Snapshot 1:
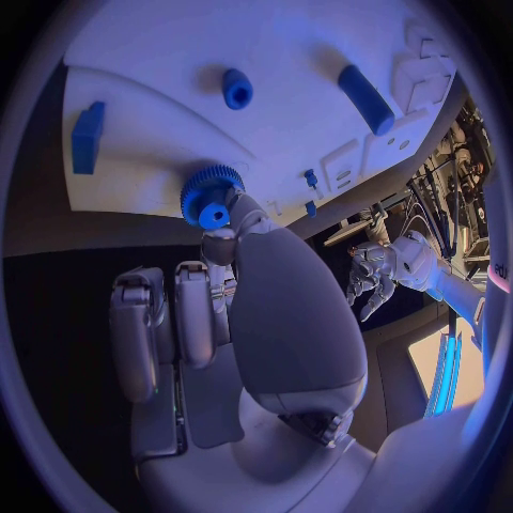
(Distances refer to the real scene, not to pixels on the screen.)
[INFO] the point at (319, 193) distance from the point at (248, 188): 12 cm
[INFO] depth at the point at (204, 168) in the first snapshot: 11 cm
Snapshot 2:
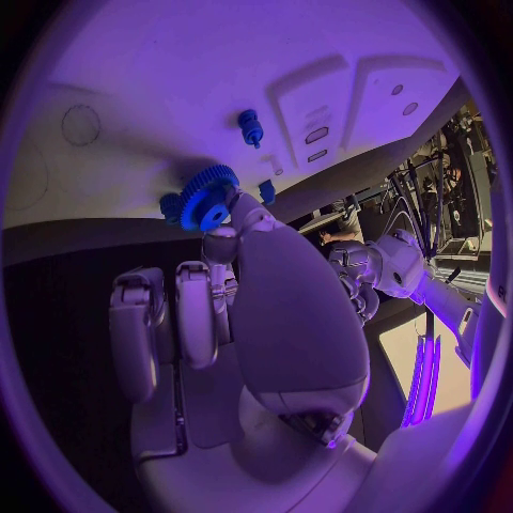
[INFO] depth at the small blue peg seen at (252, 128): 8 cm
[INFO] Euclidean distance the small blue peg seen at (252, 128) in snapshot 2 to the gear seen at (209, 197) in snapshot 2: 5 cm
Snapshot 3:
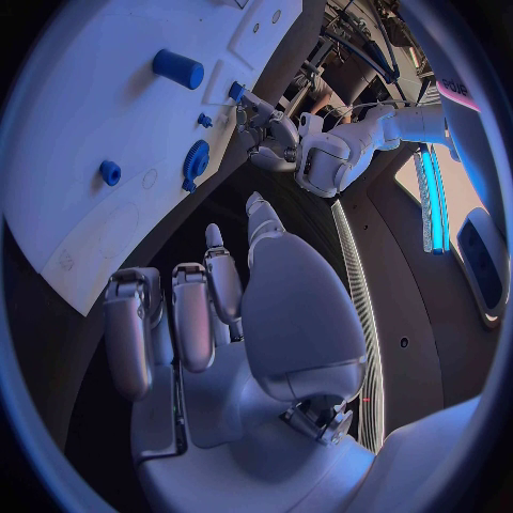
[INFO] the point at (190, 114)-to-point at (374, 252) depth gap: 116 cm
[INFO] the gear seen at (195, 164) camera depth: 20 cm
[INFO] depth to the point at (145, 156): 10 cm
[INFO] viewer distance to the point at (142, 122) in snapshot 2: 5 cm
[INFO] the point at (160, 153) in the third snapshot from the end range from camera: 8 cm
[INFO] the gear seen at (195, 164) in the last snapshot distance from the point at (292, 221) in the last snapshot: 128 cm
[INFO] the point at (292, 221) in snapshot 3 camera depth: 138 cm
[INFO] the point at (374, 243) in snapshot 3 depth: 134 cm
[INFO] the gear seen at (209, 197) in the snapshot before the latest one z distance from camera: 11 cm
